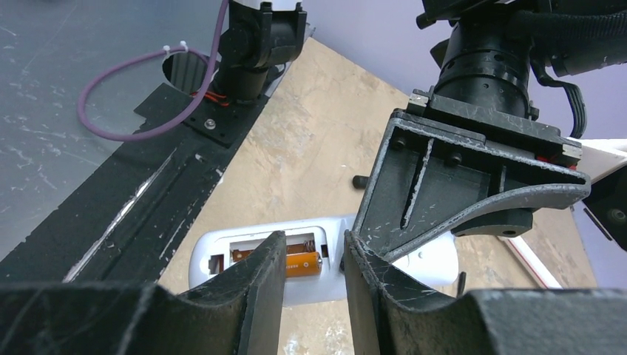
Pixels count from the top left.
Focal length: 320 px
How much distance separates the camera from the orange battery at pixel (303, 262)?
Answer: 15.9 cm
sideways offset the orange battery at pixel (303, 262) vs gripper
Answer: left 0.6 cm
